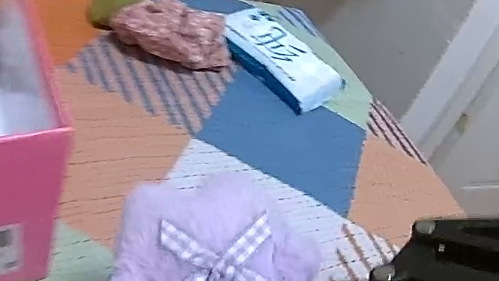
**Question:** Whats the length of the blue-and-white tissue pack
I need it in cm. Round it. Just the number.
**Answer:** 12

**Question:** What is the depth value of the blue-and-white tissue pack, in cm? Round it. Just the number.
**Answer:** 48

